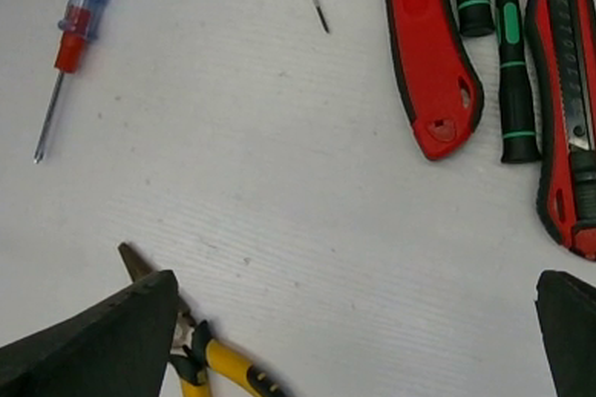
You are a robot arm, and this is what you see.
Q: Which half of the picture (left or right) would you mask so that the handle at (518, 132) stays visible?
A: Left
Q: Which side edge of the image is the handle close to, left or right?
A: Right
